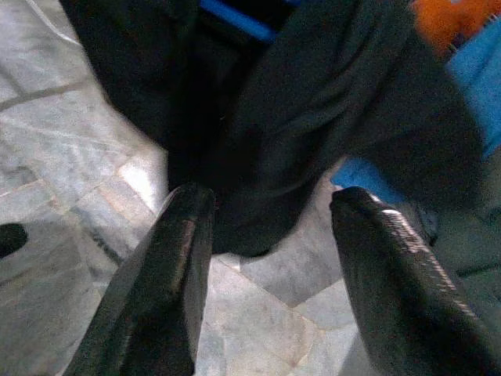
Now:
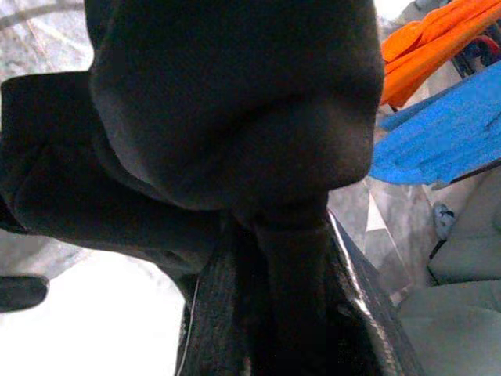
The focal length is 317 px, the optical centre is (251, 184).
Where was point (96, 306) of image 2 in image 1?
out of view
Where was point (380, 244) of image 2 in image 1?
hidden
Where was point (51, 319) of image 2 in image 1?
out of view
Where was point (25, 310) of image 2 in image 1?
out of view
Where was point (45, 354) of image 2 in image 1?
out of view
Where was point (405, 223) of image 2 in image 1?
hidden
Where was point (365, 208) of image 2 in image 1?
hidden
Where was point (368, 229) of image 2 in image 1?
hidden
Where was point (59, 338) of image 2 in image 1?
out of view
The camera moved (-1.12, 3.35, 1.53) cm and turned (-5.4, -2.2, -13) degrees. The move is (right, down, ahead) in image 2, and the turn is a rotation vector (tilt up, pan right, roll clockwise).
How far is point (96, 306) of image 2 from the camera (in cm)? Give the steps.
Match in image 1: out of view, so can't triangulate
Depth by eye ≈ 66.3 cm
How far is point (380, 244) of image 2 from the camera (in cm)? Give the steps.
Match in image 1: hidden, so can't triangulate
Depth by eye ≈ 106.7 cm
